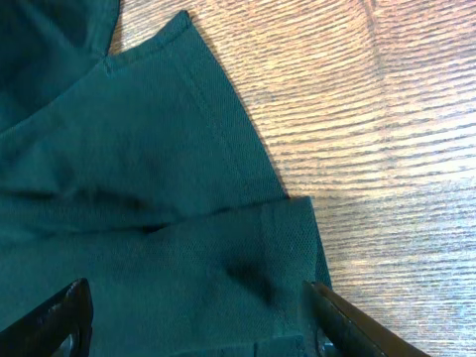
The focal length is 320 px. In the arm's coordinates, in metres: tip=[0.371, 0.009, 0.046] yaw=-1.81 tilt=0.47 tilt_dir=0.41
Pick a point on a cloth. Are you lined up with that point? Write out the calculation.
Cloth: pixel (81, 169)
Going straight down, the gripper lands at: (238, 248)
Gap right in the image ≈ -0.086 m
Gap up in the image ≈ 0.035 m
Image right, in the arm's axes = (cos(yaw), sin(yaw)) = (cos(-1.81), sin(-1.81)) = (-0.237, -0.972)
Image up, in the arm's axes = (-sin(yaw), cos(yaw)) = (0.972, -0.237)
Move = gap right × image right + gap up × image up = -0.086 × (-0.237, -0.972) + 0.035 × (0.972, -0.237) = (0.054, 0.075) m
Target = tip + move = (0.371, 0.009) + (0.054, 0.075) = (0.425, 0.084) m
Length of the move = √(0.054² + 0.075²) = 0.092 m
Lined up (within 0.02 m)? 0.092 ≥ 0.02, so no
